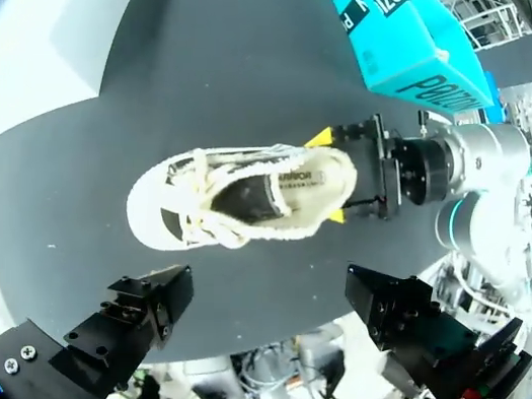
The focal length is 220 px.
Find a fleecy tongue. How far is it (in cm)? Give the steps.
Location: (252, 199)
Edge pixels: (212, 207), (280, 194)
Apparent size = sqrt((280 - 212)^2 + (207 - 194)^2) = 69 px
Physical size ≈ 5.7 cm
Depth = focal length * physical size / apparent size = 220 * 5.7 / 69 = 18.2 cm
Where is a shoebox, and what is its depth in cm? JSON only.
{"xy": [416, 57], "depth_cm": 19.7}
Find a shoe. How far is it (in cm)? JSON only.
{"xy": [227, 198], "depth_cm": 17.4}
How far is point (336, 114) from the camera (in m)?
0.296
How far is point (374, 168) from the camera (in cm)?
32.1
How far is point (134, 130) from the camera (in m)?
0.210
